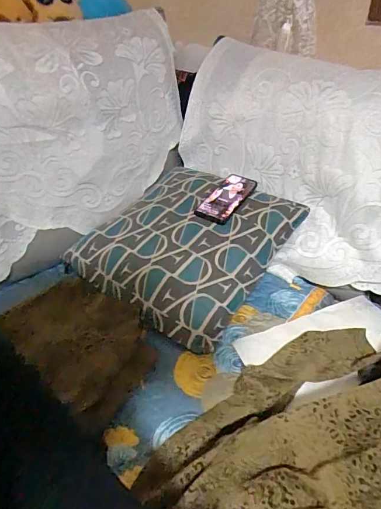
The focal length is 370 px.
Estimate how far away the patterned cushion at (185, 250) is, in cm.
78.2
